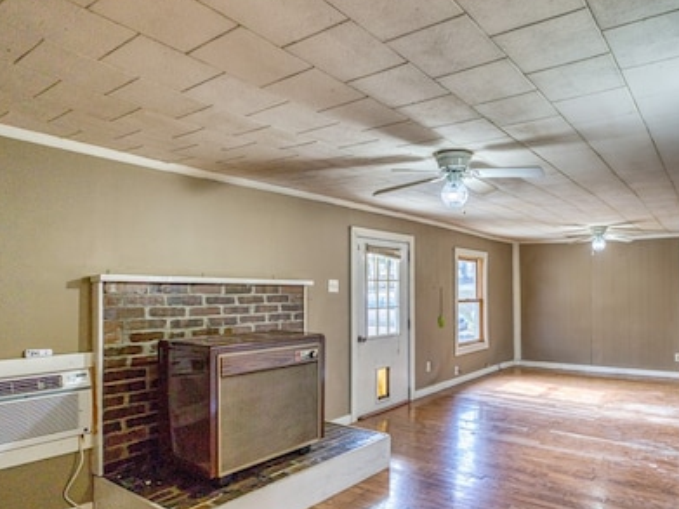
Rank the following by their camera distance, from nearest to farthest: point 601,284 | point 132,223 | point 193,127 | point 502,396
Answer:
point 193,127
point 132,223
point 502,396
point 601,284

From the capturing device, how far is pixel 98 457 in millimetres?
3137

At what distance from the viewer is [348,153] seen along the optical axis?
3.14 metres

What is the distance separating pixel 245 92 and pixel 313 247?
244 centimetres

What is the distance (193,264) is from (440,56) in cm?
252

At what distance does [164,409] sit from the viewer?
3.23 m

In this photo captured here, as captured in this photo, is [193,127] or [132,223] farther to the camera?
[132,223]

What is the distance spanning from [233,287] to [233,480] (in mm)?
1452

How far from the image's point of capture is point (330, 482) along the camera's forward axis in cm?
319

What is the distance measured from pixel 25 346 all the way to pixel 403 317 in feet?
12.0

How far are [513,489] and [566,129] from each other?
2.38 m

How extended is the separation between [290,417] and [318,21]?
2.42 m

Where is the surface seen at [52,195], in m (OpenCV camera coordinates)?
(-1.59, -0.32, 3.12)

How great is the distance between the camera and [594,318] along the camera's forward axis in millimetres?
7260

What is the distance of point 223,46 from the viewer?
6.13ft

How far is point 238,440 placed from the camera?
9.58 feet

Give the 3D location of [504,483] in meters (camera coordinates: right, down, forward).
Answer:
(1.17, 1.63, 3.18)

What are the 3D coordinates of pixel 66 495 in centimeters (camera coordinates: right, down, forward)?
(-156, 142, 305)

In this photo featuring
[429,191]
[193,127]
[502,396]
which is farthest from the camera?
[502,396]

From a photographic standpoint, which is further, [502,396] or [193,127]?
[502,396]

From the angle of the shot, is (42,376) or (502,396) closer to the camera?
(42,376)

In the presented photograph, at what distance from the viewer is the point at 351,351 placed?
487 centimetres

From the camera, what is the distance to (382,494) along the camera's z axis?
3.16 m
